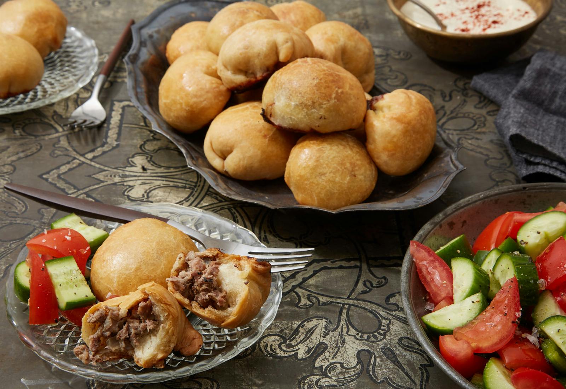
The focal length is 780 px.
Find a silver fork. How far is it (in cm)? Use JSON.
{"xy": [249, 250], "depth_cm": 56.7}
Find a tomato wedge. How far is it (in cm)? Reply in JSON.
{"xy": [494, 321], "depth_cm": 48.6}
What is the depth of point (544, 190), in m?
0.607
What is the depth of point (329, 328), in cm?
55.8
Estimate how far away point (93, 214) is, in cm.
57.5
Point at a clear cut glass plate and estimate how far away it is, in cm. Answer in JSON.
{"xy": [175, 363], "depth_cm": 49.4}
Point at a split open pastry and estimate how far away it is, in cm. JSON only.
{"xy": [137, 328], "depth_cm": 47.4}
